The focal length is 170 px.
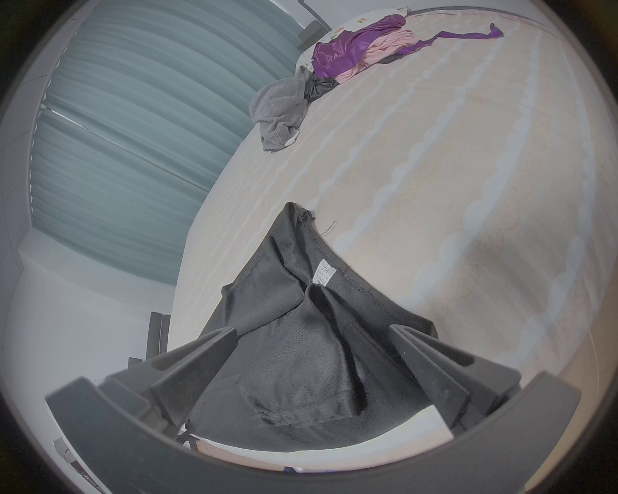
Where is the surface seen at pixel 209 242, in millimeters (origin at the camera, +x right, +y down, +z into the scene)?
(-334, -18, 514)

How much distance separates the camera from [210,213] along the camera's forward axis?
2.346 ft

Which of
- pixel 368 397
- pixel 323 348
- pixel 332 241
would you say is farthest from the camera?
pixel 332 241

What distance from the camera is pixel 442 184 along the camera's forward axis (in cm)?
10.4

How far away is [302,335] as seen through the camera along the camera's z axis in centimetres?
13.1

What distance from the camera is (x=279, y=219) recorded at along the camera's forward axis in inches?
8.58

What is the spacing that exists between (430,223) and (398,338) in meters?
0.082

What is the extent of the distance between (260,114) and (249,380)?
1.643ft

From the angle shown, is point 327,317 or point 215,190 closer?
point 327,317

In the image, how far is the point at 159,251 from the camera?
5.367 feet

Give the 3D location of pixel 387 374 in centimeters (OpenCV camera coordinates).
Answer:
(4.9, 7.8, 8.1)

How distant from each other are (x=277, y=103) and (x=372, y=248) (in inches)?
16.43

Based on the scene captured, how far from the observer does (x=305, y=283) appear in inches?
6.23

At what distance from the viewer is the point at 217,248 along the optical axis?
42.2 cm

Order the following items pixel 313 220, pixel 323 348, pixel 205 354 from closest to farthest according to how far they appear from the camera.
pixel 205 354
pixel 323 348
pixel 313 220

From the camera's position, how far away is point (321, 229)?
179 mm

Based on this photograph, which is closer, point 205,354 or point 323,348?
point 205,354

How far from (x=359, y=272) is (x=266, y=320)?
115 mm

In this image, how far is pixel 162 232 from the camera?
151.0 cm

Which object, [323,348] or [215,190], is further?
[215,190]

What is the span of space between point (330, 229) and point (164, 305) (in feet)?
8.715

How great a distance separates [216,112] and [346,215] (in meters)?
1.600

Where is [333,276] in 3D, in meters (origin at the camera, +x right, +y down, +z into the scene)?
(0.022, 0.026, 0.144)
